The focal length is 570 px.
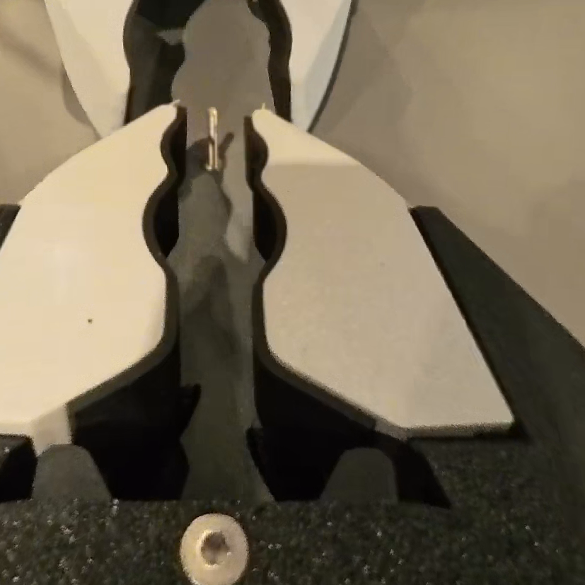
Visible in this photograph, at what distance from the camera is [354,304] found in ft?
0.264

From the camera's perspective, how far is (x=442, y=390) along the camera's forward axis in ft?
0.239

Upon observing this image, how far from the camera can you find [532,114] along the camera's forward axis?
19.4 centimetres

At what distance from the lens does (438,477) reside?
6.6 cm

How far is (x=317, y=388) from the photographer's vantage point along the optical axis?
0.071 meters

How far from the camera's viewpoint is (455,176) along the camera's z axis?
0.602ft

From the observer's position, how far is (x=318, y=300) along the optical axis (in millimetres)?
80
